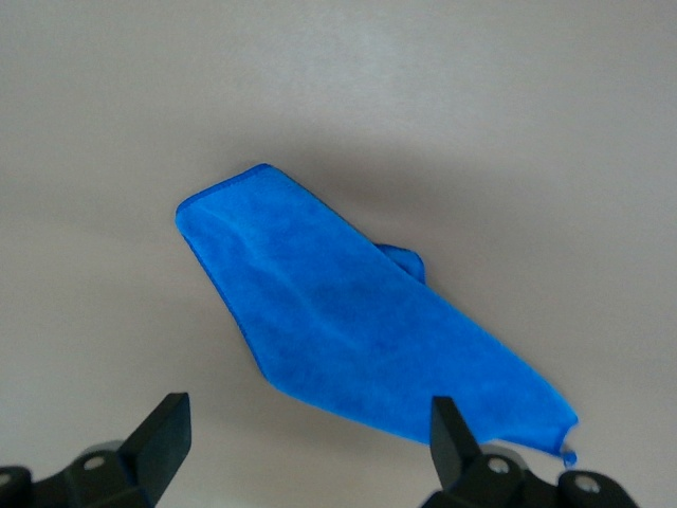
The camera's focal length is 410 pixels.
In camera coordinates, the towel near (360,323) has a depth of 33.3 centimetres.
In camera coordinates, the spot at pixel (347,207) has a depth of 30.9 centimetres.
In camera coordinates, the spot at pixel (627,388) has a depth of 34.4 centimetres.
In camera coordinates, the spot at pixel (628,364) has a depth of 33.6 centimetres.
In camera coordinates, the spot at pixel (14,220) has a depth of 32.7 centimetres.
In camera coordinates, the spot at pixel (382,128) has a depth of 28.8 centimetres.
